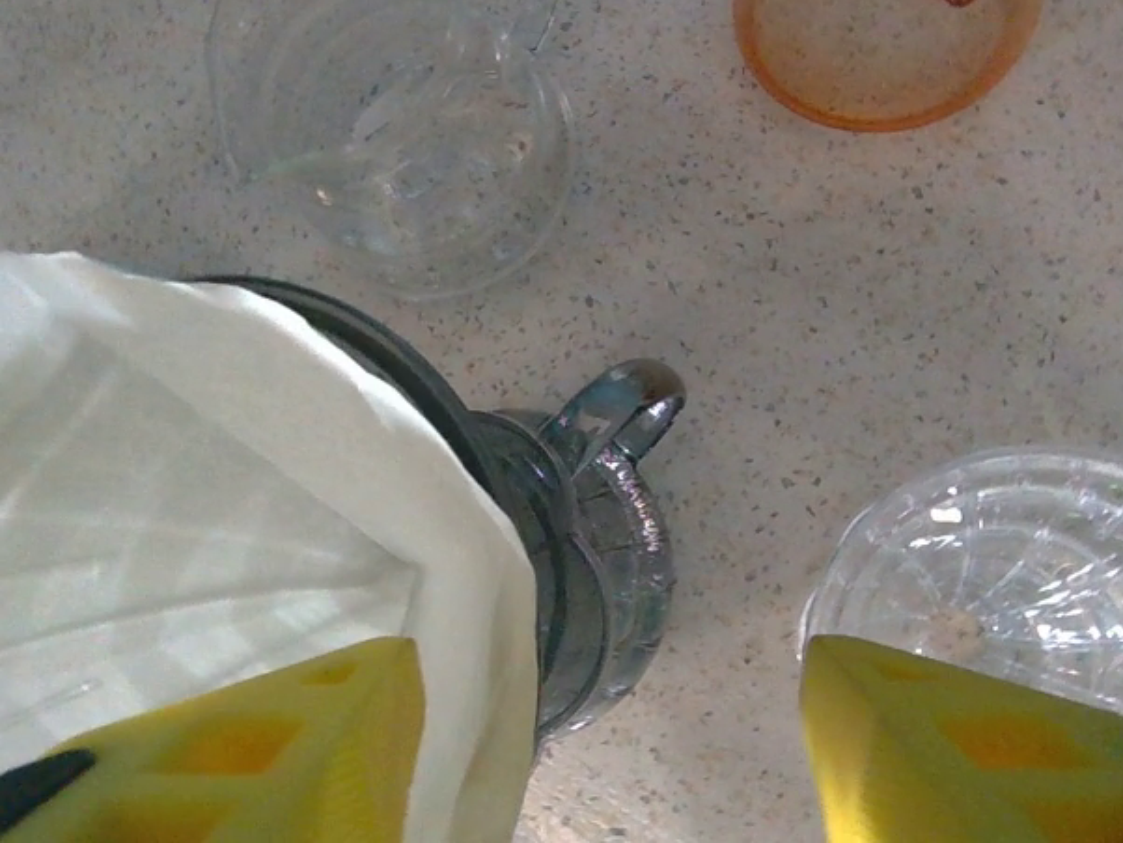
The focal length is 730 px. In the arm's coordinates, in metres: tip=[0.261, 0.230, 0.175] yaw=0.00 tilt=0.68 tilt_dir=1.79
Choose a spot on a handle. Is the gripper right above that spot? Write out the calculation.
Handle: pixel (625, 414)
Spot straight below the gripper: (691, 598)
Error right in the picture ≈ -0.010 m
Error up in the picture ≈ 0.049 m
Picture right, in the arm's axes = (cos(yaw), sin(yaw)) = (cos(0.00), sin(0.00)) = (1.000, 0.000)
Picture up, in the arm's axes = (-sin(yaw), cos(yaw)) = (0.000, 1.000)
Move = error right × picture right + error up × picture up = -0.010 × (1.000, 0.000) + 0.049 × (0.000, 1.000) = (-0.010, 0.049) m
Target = tip + move = (0.261, 0.230) + (-0.010, 0.049) = (0.251, 0.279) m
Distance to move = √((-0.010)² + 0.049²) = 0.050 m
Lined up (within 0.02 m)? 0.050 ≥ 0.02, so no
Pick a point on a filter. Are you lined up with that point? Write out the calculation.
Filter: pixel (207, 510)
Spot straight below the gripper: (691, 598)
Error right in the picture ≈ -0.078 m
Error up in the picture ≈ 0.023 m
Picture right, in the arm's axes = (cos(yaw), sin(yaw)) = (cos(0.00), sin(0.00)) = (1.000, 0.000)
Picture up, in the arm's axes = (-sin(yaw), cos(yaw)) = (0.000, 1.000)
Move = error right × picture right + error up × picture up = -0.078 × (1.000, 0.000) + 0.023 × (0.000, 1.000) = (-0.078, 0.023) m
Target = tip + move = (0.261, 0.230) + (-0.078, 0.023) = (0.183, 0.253) m
Distance to move = √((-0.078)² + 0.023²) = 0.081 m
Lined up (within 0.02 m)? 0.081 ≥ 0.02, so no
